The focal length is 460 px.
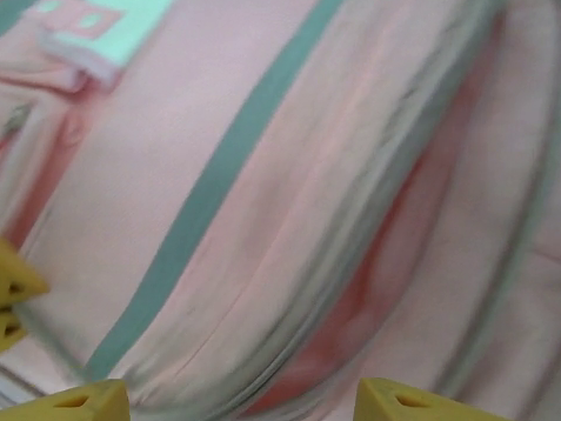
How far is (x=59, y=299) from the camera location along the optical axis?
0.521ft

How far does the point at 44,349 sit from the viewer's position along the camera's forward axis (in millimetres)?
152

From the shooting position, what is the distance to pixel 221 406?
0.124 meters

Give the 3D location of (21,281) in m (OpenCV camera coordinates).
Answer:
(-0.092, 0.025, 0.154)

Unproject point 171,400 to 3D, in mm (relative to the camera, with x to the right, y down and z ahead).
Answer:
(-31, 54, 126)

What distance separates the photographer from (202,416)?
0.124m

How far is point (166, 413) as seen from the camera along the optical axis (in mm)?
126

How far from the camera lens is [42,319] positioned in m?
0.155

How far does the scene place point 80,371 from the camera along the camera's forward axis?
144 millimetres

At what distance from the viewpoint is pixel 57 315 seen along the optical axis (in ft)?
0.510

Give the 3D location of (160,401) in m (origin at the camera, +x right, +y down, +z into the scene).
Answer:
(-0.034, 0.055, 0.127)

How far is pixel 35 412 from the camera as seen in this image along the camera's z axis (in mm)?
71
